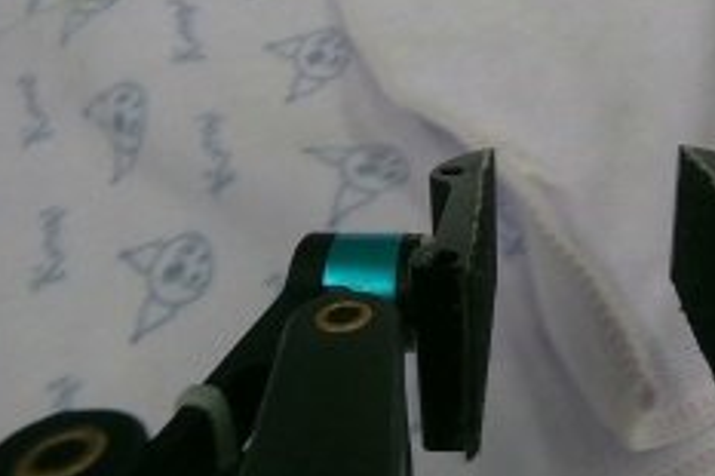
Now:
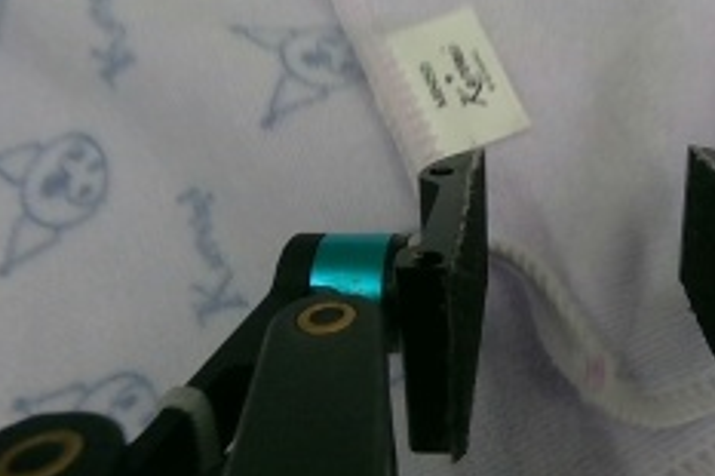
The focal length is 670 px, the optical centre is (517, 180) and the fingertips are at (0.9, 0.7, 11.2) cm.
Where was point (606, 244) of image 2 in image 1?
[606, 277]
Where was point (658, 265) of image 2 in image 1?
[651, 299]
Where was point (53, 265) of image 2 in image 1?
[171, 334]
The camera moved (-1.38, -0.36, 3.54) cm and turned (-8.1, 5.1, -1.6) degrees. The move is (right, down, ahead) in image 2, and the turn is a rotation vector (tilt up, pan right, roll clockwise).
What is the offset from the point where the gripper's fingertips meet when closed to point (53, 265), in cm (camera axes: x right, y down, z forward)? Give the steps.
Match in image 1: (171, 334)
Lens distortion: small
Corrected for the turn = (171, 334) rotated by (8.1, -5.1, 1.6) degrees = (97, 231)
Parallax in x = 97 − 53 = 44 px
Pixels from centre = 97 − 517 = -420 px
Depth = (focal length × move right − pixels from centre × move ahead) / parallax = (670 × (-1.38) − (-420) × 3.54) / 44 = (-924.6 − (-1486.8)) / 44 = 562.2 / 44 = 12.8 cm
Right of the camera = (x − centre x) × depth / focal length = (53 − 517) × 12.8 / 670 = -8.9 cm
Down from the camera = (y − centre y) × depth / focal length = (265 − 180) × 12.8 / 670 = 1.6 cm
From the fingertips = (right, down, depth) − fingertips = (-8.9, 1.6, 12.8) − (0.9, 0.7, 11.2) = (-9.8, 0.9, 1.6) cm
If I closed now, would that point be between the fingertips? no
